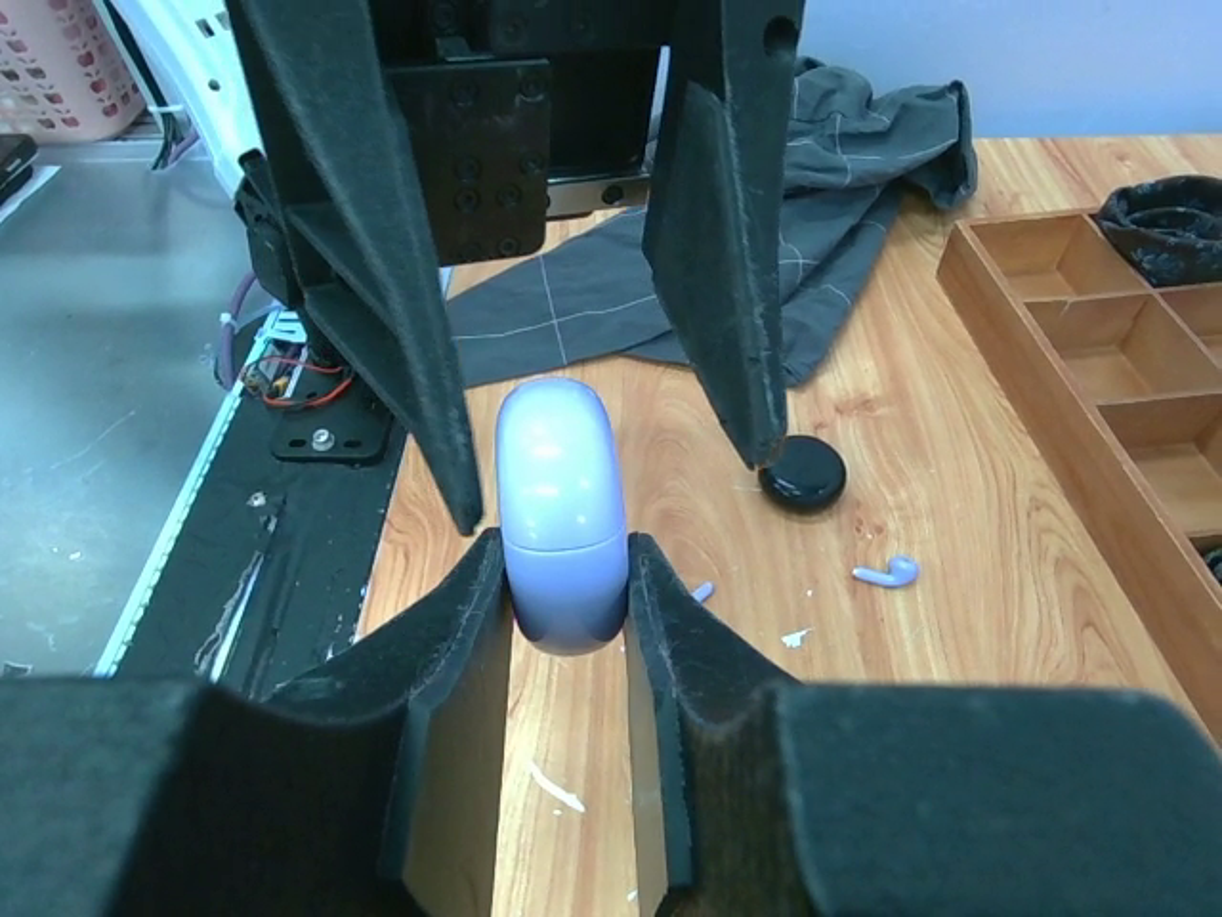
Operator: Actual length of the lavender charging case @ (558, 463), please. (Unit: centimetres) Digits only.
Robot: 4.7
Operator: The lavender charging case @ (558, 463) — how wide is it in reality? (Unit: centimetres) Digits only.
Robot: 2.0
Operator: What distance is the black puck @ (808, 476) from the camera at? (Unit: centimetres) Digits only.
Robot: 41.3
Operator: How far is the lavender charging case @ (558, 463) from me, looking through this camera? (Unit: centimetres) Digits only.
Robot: 11.8
